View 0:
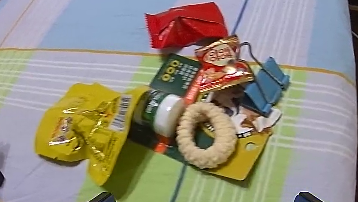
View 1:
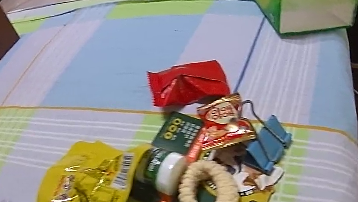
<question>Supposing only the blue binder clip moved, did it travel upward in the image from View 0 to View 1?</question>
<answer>no</answer>
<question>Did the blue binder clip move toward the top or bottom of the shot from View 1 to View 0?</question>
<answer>top</answer>
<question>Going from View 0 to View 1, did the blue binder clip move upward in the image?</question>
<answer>no</answer>
